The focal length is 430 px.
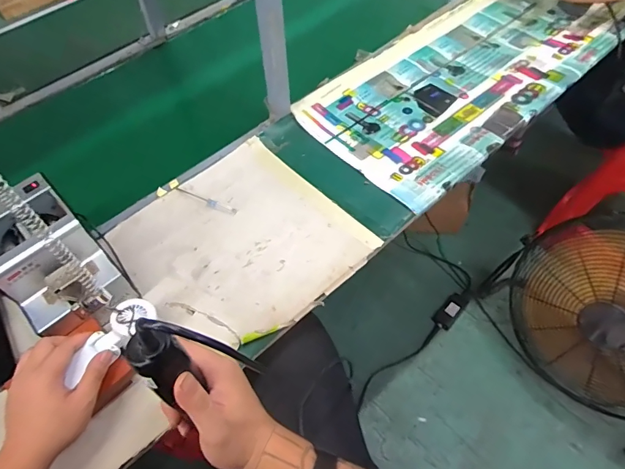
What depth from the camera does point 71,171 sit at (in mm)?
734

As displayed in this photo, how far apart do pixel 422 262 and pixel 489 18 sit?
0.788 m

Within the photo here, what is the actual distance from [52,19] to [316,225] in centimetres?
114.2

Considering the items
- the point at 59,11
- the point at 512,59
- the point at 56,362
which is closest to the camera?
the point at 56,362

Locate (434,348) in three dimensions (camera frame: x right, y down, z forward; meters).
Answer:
(0.399, 0.372, 1.420)

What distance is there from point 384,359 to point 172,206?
3.100 ft

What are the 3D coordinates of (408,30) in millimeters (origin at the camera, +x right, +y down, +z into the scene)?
(226, -483, 1024)

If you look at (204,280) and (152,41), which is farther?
(152,41)

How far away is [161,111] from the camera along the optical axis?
841 millimetres

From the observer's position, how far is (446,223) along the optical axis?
1.449 metres

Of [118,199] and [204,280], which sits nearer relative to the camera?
[204,280]

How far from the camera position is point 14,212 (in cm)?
56.6

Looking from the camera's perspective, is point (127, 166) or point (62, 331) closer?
point (62, 331)

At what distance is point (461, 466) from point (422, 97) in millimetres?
1011

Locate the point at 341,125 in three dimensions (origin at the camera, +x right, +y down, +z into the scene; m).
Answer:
(0.055, -0.214, 0.836)

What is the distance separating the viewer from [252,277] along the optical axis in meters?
0.649

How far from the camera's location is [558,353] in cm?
116.3

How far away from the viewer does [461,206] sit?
1426mm

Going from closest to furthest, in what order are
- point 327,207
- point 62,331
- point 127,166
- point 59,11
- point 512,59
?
point 62,331
point 327,207
point 127,166
point 512,59
point 59,11

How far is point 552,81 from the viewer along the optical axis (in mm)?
878

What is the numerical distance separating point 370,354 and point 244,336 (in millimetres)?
903

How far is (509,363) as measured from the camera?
132.5 cm

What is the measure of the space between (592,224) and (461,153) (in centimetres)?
68.3
